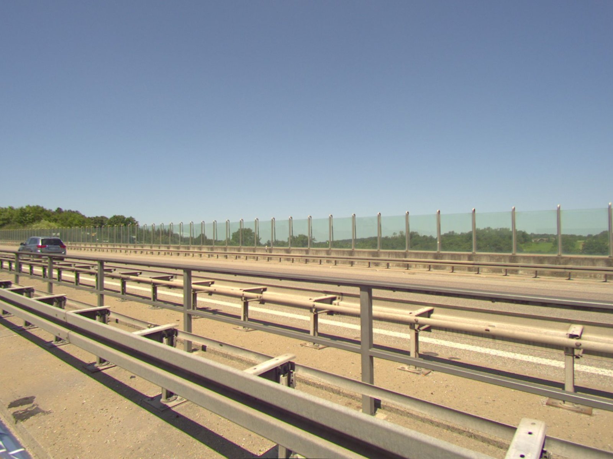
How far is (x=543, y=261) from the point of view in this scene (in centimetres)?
1996

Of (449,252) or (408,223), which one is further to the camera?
(408,223)

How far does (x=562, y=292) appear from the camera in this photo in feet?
45.4

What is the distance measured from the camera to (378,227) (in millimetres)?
25798

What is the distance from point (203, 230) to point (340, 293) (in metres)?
29.4

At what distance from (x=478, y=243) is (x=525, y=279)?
3.74 metres

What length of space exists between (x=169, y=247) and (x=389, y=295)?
3525 cm

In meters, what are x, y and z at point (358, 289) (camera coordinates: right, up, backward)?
(1.73, -1.98, -13.10)

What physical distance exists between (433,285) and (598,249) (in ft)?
31.7

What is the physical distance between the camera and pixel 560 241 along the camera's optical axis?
1963 cm

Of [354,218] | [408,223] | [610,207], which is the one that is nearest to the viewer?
[610,207]

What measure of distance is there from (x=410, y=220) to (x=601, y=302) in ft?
46.4

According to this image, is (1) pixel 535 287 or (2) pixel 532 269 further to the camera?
(2) pixel 532 269

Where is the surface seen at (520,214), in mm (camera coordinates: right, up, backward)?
(11333, 781, -20851)

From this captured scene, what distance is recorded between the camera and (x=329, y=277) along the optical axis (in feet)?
58.3

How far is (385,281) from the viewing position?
1667cm

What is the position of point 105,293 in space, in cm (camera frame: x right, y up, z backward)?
(-505, -158, -938)

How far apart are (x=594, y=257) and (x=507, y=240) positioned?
12.2 ft

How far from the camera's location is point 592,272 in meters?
17.8

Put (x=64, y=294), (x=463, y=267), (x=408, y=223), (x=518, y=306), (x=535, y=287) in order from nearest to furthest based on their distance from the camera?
(x=64, y=294) → (x=518, y=306) → (x=535, y=287) → (x=463, y=267) → (x=408, y=223)

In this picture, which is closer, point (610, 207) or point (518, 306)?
point (518, 306)

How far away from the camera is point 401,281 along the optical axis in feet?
55.5

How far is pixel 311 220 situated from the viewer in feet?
97.7
